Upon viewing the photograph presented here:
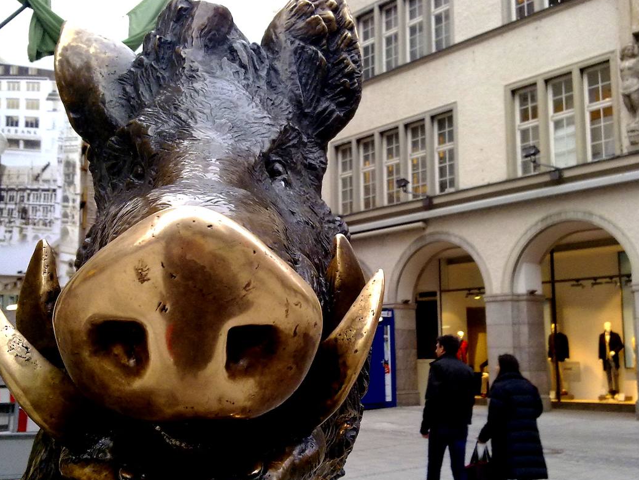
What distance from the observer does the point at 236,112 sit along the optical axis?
3.94 feet

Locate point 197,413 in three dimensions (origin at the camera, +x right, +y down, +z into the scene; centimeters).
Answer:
(-12, 17, 68)

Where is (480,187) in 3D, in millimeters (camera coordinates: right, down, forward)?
(3848, -1255, 16561)

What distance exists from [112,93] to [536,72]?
53.0 ft

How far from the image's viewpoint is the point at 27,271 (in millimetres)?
1117

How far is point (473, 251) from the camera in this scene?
16.8m

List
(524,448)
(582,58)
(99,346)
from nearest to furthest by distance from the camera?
(99,346)
(524,448)
(582,58)

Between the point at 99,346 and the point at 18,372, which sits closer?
the point at 99,346

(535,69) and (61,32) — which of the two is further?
(535,69)

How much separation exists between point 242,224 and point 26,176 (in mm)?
17029

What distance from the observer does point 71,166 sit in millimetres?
16847

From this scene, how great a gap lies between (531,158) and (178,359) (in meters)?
15.6

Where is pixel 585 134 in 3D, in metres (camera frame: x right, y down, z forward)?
(5.82, -2.29, 15.19)

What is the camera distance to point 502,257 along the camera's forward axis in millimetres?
16107

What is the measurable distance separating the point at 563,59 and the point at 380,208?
6.12 meters

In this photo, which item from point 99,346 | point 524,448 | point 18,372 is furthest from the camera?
point 524,448

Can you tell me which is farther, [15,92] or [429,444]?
[15,92]

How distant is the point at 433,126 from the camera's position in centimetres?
1826

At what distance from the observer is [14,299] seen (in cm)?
859

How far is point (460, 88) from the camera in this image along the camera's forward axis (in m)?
17.6

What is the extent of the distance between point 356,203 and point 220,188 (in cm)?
1957

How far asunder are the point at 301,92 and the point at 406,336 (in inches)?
676

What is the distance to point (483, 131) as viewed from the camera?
55.5ft
